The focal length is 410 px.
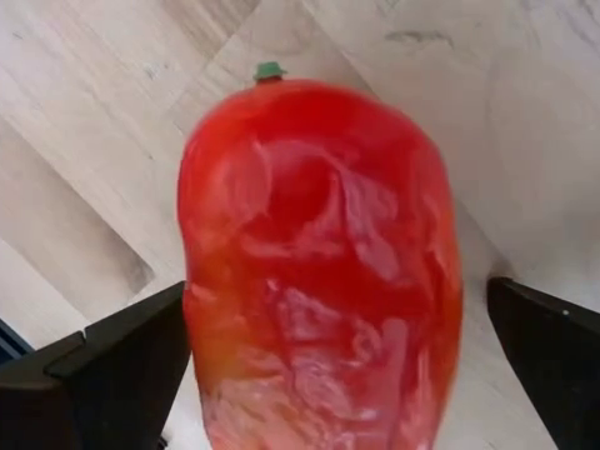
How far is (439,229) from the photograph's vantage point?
0.08 m

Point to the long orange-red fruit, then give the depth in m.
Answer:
[321, 261], 0.071 m

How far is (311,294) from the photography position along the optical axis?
2.83 inches

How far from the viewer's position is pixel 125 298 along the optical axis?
15.1 cm

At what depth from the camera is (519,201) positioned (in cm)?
9.3

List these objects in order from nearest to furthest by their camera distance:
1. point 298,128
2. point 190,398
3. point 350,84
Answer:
point 298,128, point 350,84, point 190,398

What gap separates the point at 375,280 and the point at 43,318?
0.16 metres

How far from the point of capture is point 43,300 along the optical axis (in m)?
0.17

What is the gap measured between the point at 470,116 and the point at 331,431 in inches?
2.84

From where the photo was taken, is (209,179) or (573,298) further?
(573,298)

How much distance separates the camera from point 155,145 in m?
0.12

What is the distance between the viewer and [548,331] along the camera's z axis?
8.3 cm

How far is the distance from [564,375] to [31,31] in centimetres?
15.8

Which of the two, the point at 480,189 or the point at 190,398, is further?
the point at 190,398

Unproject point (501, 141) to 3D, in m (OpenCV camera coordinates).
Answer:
(0.045, -0.018, 0.088)

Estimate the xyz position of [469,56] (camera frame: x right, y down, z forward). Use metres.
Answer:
(0.035, -0.035, 0.083)

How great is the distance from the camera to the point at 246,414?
79 millimetres

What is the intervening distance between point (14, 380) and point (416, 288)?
6.5 cm
